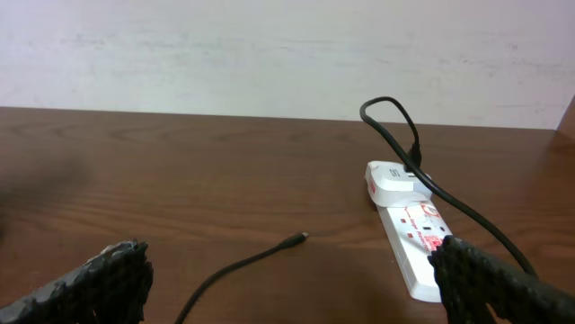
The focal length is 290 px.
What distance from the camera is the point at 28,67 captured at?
0.58m

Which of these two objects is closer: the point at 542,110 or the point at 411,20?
the point at 411,20

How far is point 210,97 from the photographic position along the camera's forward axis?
593 millimetres

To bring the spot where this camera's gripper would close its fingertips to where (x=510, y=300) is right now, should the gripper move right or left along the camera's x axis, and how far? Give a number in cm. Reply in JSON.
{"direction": "right", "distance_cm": 5.0}

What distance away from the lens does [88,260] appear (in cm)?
29.1

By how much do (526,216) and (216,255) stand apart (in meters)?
0.38

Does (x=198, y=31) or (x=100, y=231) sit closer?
(x=100, y=231)

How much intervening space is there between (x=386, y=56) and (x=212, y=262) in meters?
0.47

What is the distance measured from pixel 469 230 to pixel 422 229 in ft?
0.27

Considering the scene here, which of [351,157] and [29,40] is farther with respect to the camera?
[29,40]

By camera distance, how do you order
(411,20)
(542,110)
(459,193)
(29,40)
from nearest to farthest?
(459,193) < (411,20) < (29,40) < (542,110)

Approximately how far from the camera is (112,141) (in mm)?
506

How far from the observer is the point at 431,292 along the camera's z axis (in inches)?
9.92

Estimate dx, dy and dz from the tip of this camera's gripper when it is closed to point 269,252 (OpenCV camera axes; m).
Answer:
(-0.016, 0.060, 0.208)

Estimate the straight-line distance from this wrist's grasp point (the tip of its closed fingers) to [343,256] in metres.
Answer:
0.22

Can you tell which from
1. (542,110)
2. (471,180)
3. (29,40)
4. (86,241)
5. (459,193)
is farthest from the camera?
(542,110)

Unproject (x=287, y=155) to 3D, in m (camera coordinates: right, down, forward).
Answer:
(0.005, -0.009, 0.478)

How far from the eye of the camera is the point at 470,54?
1.755 feet

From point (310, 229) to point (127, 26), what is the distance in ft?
1.63

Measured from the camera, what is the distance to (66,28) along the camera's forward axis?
0.54 meters

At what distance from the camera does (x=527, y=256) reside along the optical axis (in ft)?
1.00

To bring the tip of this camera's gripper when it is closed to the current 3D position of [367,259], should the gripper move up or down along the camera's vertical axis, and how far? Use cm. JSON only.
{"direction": "down", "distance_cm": 6.6}

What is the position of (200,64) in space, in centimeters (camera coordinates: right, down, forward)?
(-16.2, -18.5, 56.0)

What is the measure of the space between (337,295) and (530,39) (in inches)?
22.84

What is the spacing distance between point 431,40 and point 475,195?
0.30m

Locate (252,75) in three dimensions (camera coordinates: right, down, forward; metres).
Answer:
(-0.064, -0.166, 0.568)

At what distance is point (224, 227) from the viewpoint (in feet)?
1.10
